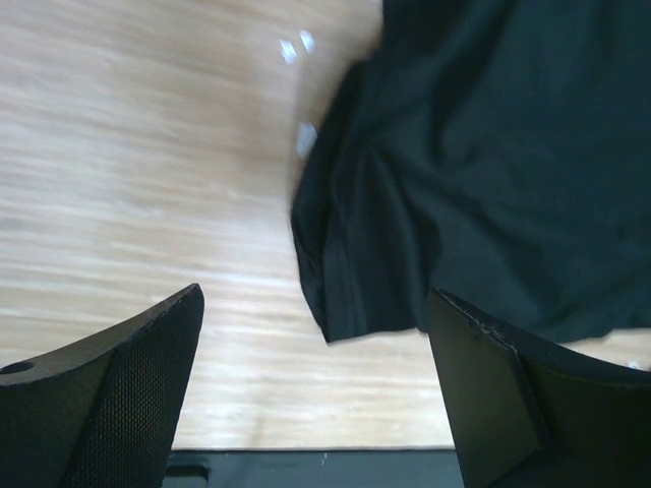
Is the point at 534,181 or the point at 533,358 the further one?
the point at 534,181

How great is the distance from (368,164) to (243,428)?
200mm

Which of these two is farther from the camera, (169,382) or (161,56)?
(161,56)

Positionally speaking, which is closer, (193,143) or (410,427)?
(193,143)

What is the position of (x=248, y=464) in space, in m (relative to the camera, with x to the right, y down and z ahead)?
(-0.057, 0.160, 0.291)

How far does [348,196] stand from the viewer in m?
0.221

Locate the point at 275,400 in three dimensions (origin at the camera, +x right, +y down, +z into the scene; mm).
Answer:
(-35, 106, 273)

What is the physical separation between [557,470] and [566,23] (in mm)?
225

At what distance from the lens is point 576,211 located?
258 mm

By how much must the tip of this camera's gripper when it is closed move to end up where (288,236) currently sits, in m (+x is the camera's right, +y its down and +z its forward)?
(-0.018, -0.024, 0.077)

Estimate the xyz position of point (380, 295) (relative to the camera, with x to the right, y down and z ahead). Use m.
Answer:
(0.034, 0.030, 0.248)

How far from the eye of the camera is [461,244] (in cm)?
24.8

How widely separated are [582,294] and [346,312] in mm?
176

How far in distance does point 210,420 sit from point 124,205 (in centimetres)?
15.6

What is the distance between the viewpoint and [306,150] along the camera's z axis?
0.209m

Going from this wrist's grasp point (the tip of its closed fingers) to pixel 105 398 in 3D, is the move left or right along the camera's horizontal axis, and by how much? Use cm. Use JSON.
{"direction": "left", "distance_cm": 4.2}

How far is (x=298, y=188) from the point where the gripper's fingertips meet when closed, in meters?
0.083

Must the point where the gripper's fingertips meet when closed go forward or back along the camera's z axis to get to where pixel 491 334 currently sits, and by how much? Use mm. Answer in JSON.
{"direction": "back", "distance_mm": 53}

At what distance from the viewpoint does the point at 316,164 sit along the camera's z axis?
0.211 meters

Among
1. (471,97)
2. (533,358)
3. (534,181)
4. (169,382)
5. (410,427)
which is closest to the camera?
(533,358)

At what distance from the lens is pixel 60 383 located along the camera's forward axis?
0.218 feet

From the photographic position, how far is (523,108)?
0.728 feet

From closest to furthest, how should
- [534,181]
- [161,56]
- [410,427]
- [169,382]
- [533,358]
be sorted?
1. [533,358]
2. [169,382]
3. [161,56]
4. [534,181]
5. [410,427]

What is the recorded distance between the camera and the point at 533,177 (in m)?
0.242

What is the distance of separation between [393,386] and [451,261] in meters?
0.105

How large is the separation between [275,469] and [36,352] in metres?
0.182

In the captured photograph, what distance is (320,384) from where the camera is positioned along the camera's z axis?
276 millimetres
